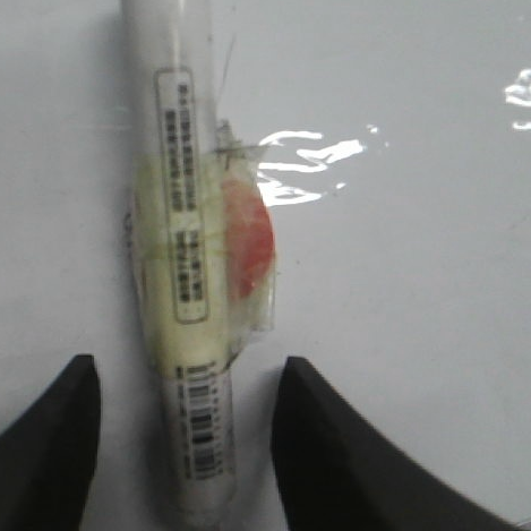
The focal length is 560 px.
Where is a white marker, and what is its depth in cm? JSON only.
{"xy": [178, 213], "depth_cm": 9.8}
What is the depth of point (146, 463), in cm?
13.1
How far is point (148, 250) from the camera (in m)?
0.104
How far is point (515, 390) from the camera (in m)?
0.141
